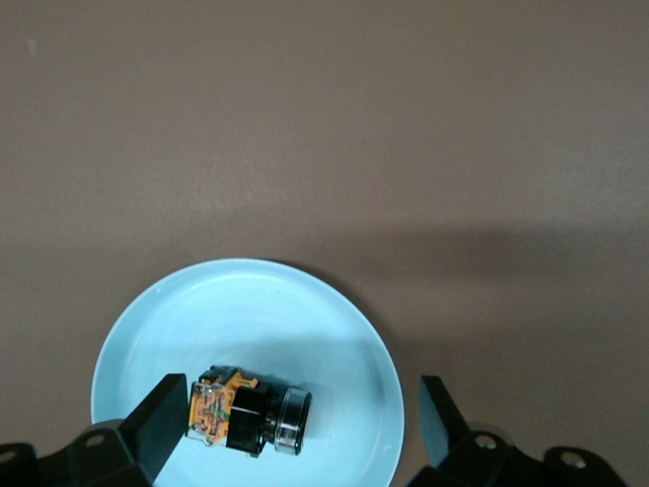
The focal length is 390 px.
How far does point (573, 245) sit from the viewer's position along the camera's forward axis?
0.228 m

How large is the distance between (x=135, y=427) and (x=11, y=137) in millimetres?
231

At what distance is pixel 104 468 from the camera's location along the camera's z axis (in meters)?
0.093

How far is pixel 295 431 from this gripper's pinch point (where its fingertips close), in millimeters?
67

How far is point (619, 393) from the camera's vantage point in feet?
0.758

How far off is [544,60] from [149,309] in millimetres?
275

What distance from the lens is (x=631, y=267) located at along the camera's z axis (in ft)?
0.742

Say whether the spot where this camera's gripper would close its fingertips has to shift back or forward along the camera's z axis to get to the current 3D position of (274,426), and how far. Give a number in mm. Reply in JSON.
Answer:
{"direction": "forward", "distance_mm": 54}

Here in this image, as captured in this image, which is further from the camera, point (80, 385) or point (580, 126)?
point (80, 385)

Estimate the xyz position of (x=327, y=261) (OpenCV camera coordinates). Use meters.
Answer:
(0.000, 0.008, 0.239)

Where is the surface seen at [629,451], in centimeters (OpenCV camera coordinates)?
(18.0, 12.2, 23.3)

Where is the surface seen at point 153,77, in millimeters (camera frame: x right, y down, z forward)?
(-107, -104, 239)

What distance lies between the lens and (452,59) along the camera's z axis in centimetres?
22.6

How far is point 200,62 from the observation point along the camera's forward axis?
0.236 metres

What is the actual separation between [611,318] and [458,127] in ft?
0.471

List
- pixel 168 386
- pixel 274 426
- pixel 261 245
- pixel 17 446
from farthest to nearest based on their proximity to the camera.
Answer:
1. pixel 261 245
2. pixel 274 426
3. pixel 168 386
4. pixel 17 446

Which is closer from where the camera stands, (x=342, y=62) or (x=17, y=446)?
(x=17, y=446)

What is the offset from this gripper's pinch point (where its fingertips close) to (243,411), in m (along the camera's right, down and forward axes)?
(-0.036, 0.028, 0.052)

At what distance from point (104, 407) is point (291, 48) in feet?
0.813

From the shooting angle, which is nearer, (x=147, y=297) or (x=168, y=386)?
(x=168, y=386)

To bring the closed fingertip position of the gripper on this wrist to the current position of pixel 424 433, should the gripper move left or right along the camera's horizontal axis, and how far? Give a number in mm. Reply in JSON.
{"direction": "right", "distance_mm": 45}

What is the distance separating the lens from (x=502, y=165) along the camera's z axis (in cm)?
22.8

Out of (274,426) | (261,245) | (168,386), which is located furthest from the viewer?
(261,245)

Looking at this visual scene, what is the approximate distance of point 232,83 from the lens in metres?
0.236

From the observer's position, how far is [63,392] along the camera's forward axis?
0.257 metres

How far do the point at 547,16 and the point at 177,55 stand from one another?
21.6 centimetres

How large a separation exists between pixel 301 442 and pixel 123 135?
213mm
